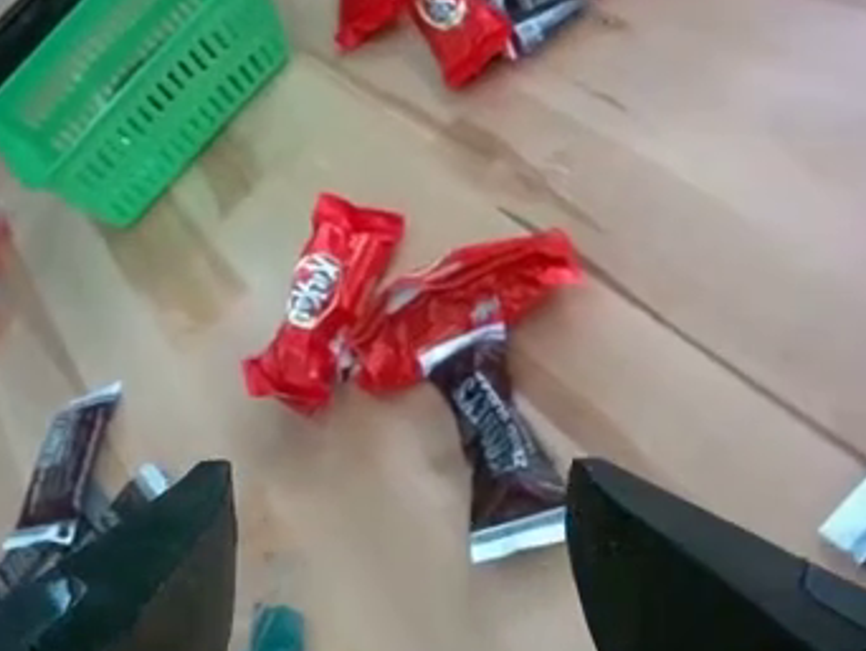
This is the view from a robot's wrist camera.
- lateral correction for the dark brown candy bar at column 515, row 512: 1.4 inches right
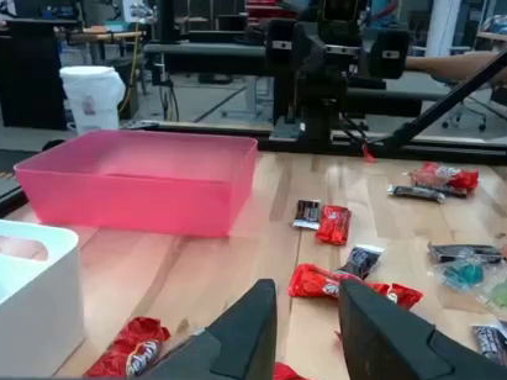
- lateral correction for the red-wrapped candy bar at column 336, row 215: 2.5 inches right
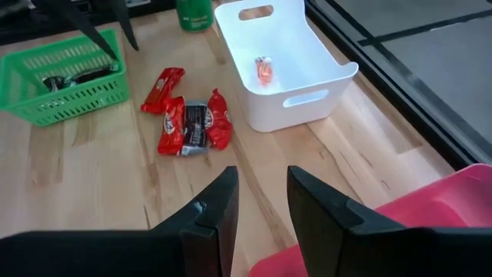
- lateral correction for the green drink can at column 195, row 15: 3.7 inches left
